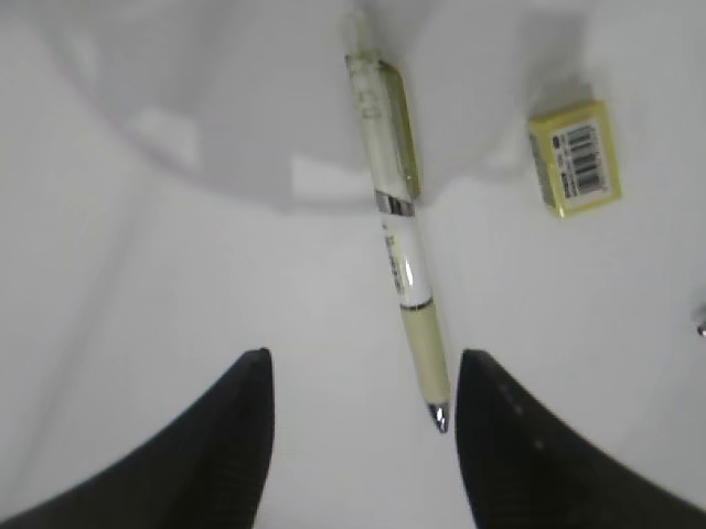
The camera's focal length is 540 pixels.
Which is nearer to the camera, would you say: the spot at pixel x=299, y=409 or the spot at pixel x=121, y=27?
The spot at pixel x=121, y=27

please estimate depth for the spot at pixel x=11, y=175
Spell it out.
Seventeen centimetres

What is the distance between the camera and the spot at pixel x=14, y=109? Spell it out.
Seventeen centimetres

